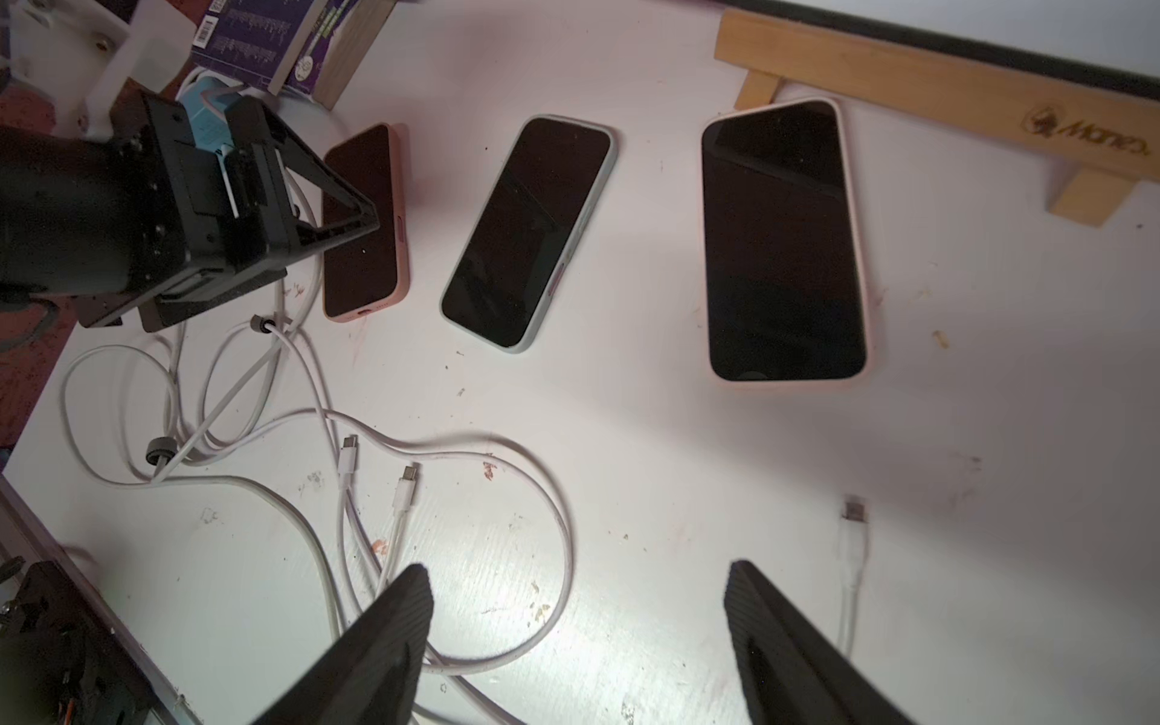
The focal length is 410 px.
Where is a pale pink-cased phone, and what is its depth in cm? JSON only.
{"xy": [785, 238], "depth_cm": 21.6}
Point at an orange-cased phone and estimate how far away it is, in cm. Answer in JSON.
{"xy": [369, 272], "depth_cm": 31.1}
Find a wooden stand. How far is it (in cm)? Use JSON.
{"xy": [930, 82], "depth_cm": 16.7}
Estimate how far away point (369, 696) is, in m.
0.07
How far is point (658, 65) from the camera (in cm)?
27.8
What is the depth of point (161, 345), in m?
0.39
